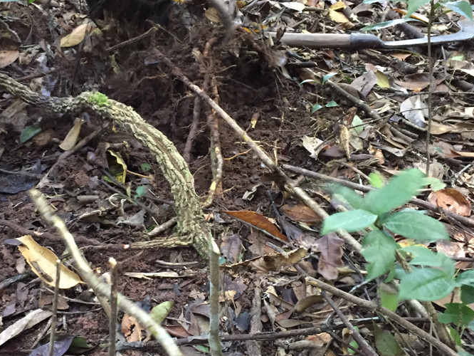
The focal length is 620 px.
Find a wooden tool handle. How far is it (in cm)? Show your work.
Location: (332, 40)
Edge pixels: (281, 39), (383, 42)
Size in pixels = √((383 − 281)² + (42 − 39)²) = 102 px
Real size ≈ 26.4 cm
Distance from the camera = focal length × real size ÷ size in pixels = 620 × 26.4 ÷ 102 = 160.5 cm
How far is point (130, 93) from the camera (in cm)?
141.5
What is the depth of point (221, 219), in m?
1.19
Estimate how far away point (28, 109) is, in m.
1.43
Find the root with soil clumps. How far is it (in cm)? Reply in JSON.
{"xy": [144, 136], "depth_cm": 118.4}
